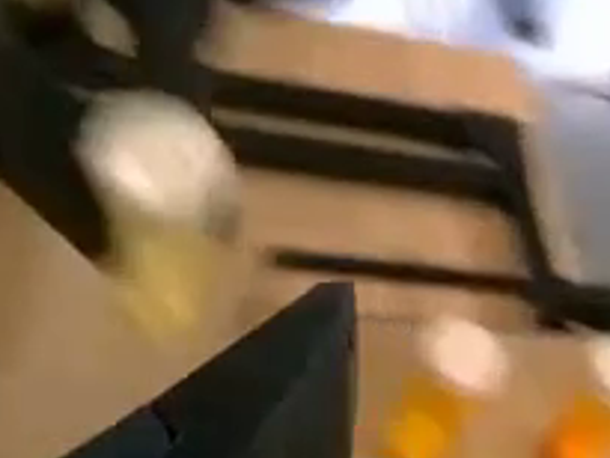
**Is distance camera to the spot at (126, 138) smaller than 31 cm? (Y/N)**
Y

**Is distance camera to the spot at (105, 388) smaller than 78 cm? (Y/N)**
Y

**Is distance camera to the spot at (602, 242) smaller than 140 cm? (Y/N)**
N

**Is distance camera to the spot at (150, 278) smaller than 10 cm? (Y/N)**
N

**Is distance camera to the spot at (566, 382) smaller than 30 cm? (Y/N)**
N

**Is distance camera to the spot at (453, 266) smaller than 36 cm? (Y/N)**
N

